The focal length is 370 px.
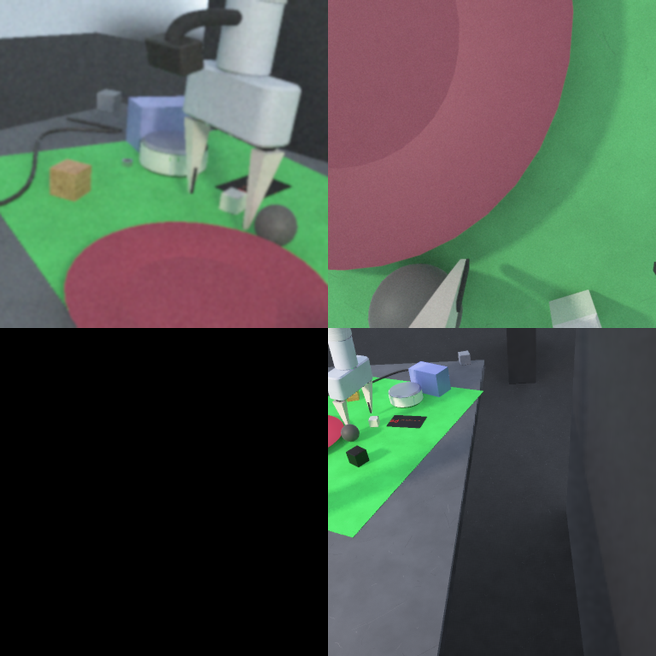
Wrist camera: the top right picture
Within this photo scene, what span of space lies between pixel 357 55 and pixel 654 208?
0.145 meters

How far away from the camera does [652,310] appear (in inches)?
7.01

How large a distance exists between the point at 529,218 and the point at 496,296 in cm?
4.4

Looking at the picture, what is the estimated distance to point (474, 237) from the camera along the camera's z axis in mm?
174

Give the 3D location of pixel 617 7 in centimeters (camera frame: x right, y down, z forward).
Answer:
(5.0, -6.3, 14.6)

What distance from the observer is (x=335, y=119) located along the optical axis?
160 mm

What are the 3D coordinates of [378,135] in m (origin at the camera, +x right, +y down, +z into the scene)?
(-0.049, -0.012, 0.160)

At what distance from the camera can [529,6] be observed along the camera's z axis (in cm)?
13.6

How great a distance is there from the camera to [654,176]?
0.531 ft

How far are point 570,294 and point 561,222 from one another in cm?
3.8

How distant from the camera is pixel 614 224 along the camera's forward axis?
0.168 meters

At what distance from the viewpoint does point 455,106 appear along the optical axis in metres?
0.153

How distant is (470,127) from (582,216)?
0.066m

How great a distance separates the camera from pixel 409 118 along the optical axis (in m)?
0.158

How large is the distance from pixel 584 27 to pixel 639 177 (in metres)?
0.069

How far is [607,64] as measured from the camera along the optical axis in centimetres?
15.1

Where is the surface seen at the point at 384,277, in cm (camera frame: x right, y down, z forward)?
(-5.2, 5.5, 18.2)
